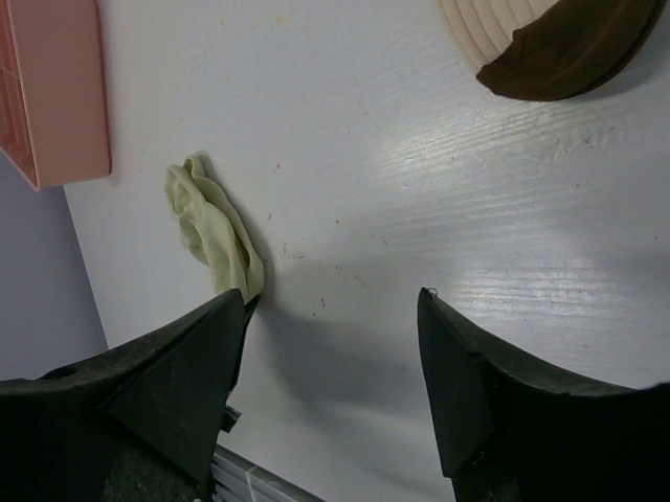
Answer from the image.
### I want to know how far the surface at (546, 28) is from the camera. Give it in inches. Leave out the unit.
6.0

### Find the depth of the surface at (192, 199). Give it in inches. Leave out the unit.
14.4

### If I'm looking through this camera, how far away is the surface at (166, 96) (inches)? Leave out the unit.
15.4

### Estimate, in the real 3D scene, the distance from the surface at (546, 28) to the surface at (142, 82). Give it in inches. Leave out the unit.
15.8

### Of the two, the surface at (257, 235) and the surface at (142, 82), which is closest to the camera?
surface at (257, 235)

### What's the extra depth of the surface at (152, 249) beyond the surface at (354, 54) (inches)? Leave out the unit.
10.7

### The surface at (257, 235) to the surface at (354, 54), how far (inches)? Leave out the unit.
6.5

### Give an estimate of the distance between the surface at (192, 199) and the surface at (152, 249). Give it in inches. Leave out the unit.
6.9

